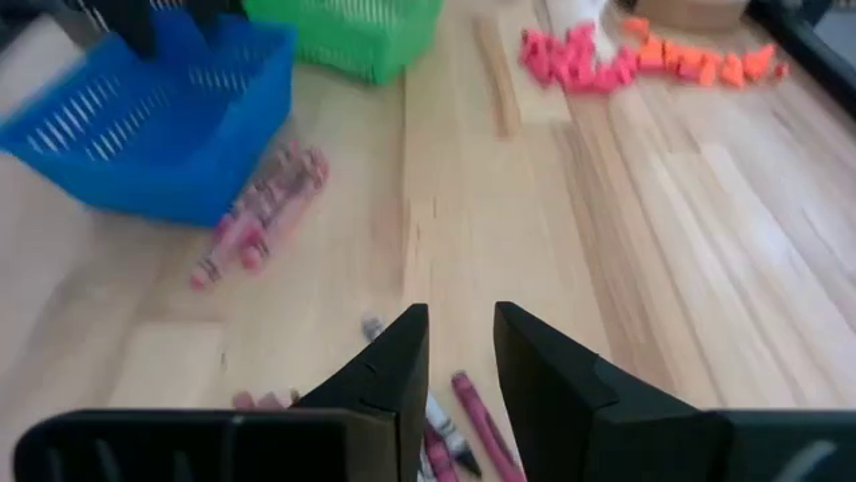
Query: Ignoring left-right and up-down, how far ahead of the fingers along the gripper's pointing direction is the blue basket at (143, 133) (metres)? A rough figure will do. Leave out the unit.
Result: 0.22
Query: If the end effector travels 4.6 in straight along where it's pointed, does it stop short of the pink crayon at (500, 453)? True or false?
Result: False
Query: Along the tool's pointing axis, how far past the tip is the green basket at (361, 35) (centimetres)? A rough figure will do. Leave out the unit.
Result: 26
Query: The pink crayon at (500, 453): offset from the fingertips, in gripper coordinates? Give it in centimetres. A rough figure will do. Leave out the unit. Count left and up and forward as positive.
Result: -2, -10, 5
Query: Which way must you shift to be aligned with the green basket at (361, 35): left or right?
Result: left
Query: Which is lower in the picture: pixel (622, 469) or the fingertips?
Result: Pixel (622, 469)
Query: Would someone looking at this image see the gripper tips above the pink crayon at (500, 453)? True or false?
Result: True
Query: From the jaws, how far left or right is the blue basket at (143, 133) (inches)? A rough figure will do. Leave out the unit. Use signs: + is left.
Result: 8
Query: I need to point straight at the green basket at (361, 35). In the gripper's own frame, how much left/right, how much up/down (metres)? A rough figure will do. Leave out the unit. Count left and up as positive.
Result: 0.06, 0.09
